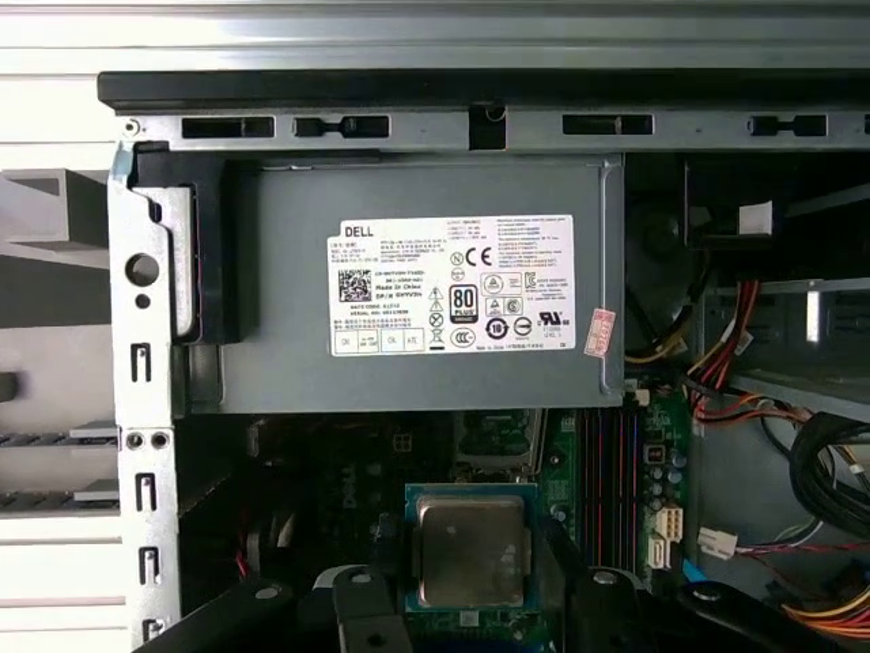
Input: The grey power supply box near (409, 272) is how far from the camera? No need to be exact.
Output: around 17 centimetres
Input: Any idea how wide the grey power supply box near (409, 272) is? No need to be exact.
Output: around 8 centimetres
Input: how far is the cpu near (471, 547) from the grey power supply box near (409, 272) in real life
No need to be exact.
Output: around 8 centimetres
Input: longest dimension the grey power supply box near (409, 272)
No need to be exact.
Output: around 12 centimetres
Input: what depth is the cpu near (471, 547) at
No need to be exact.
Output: around 15 centimetres
